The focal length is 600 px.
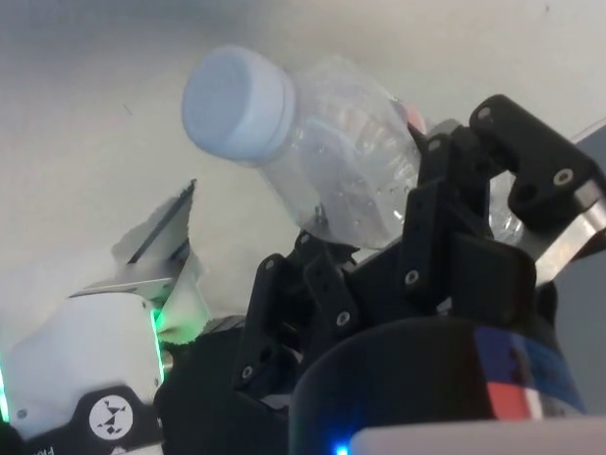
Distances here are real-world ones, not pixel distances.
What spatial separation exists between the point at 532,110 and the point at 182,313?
387mm

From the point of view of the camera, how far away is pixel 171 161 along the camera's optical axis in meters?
0.40

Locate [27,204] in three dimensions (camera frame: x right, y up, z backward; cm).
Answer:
(-18.0, 1.5, -39.6)

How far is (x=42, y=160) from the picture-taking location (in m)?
0.35

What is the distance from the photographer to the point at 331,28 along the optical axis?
12.81 inches

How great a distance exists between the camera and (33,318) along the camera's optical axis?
503 mm

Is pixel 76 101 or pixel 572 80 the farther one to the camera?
pixel 572 80

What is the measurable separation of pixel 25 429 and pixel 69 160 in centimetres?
28.0

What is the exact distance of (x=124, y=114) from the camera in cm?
33.8

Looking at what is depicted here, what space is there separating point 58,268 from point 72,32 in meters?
0.26

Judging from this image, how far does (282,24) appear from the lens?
308 mm

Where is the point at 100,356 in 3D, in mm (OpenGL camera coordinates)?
(-179, -114, -532)

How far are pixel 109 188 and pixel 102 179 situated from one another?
0.58 inches

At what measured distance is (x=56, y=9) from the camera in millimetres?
254

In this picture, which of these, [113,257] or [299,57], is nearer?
[299,57]

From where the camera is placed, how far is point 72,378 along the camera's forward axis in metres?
0.52

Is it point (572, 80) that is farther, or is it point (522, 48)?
point (572, 80)
